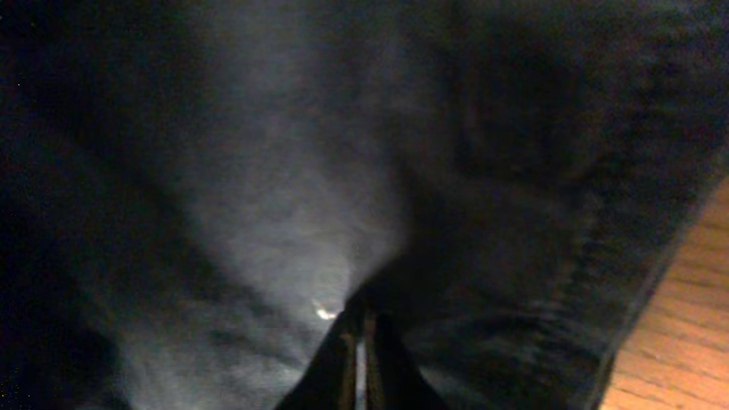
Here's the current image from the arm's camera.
Looking through the camera, the navy cloth seen at (x=262, y=205) is about 10 centimeters away.
distance from the surface at (x=529, y=203) to the navy cloth seen at (x=262, y=205) is roughly 6 centimeters
Between the surface at (x=439, y=278) and the surface at (x=44, y=144), the one lying at greater depth is the surface at (x=44, y=144).
In this image, the depth of the surface at (x=237, y=197) is roughly 10 centimeters.
As the crow flies, the surface at (x=439, y=278) to the surface at (x=63, y=130) is 12 centimeters.
